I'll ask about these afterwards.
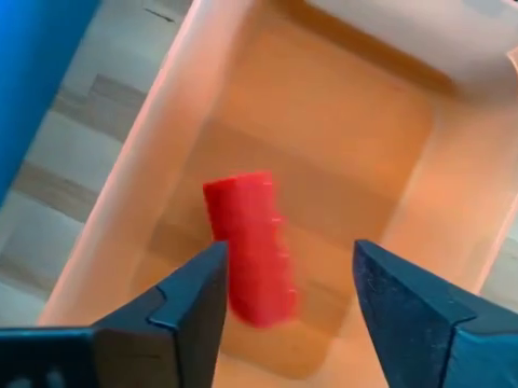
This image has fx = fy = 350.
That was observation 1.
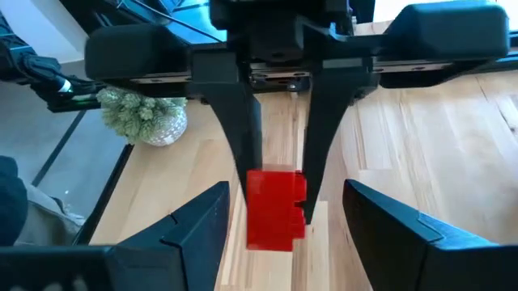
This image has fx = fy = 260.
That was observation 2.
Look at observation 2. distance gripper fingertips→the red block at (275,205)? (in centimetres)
1.0
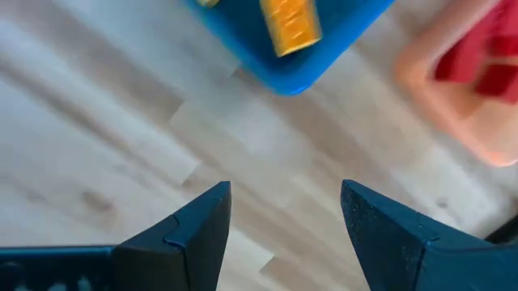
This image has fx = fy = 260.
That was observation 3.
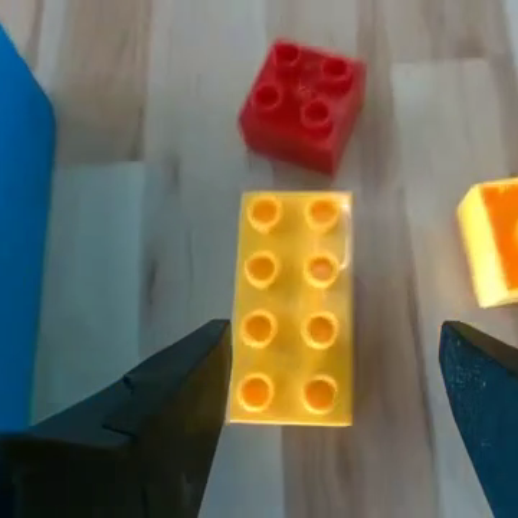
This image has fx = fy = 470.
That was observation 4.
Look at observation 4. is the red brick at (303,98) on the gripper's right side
no
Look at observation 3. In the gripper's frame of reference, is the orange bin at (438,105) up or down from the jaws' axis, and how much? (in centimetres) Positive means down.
-0.3
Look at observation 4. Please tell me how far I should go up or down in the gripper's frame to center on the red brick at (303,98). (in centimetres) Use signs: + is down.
-5.4
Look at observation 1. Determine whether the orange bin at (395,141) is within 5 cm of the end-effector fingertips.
no
